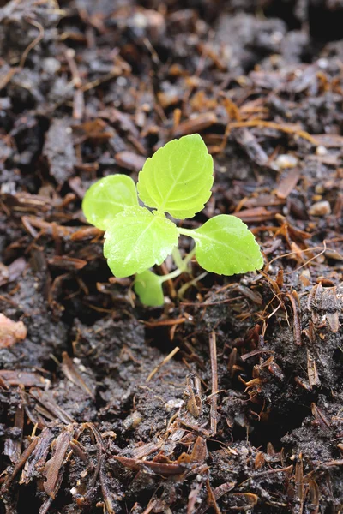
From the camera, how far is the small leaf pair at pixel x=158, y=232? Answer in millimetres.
156 mm.
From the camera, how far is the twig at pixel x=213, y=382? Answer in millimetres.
159 mm.
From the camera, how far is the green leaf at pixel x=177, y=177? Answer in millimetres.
157 mm.
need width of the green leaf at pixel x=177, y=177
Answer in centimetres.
1.6 cm.
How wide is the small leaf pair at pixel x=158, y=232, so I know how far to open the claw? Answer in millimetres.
39 mm.
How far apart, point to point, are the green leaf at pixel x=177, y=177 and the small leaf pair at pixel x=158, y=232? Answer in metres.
0.013 m.
